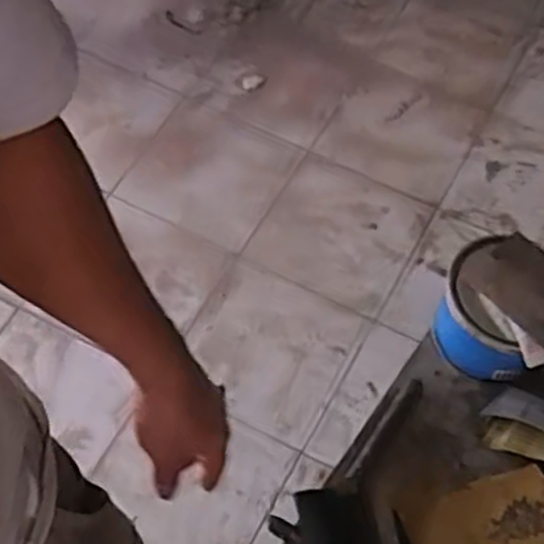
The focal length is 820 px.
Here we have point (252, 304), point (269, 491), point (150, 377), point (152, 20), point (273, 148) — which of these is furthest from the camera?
point (152, 20)

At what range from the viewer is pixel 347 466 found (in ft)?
2.535

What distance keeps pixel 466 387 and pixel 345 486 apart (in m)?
0.169

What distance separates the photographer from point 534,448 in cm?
77.4

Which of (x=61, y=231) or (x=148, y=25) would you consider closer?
(x=61, y=231)

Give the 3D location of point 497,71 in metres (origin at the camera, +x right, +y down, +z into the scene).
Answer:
(0.507, -0.447, 1.866)

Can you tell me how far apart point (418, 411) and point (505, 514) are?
0.139m

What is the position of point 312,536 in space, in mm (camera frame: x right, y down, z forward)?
(38, 246, 740)

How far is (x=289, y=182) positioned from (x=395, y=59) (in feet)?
1.399

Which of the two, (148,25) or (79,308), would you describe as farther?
(148,25)

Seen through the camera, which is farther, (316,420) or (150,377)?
(316,420)

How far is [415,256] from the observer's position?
163.7 cm

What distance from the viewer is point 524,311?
763 millimetres

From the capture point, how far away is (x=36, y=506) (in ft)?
1.804

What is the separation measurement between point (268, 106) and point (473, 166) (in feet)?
1.513

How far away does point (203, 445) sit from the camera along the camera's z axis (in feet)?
2.118

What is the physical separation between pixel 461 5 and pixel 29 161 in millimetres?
1683

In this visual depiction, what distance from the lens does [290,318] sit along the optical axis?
1543 mm

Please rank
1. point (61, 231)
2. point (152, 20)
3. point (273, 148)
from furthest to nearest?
1. point (152, 20)
2. point (273, 148)
3. point (61, 231)

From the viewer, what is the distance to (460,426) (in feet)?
2.664

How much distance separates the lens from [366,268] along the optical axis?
162.5cm

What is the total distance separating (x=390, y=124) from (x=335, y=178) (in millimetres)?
195

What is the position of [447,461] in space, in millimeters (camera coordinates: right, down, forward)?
(174, 188, 790)
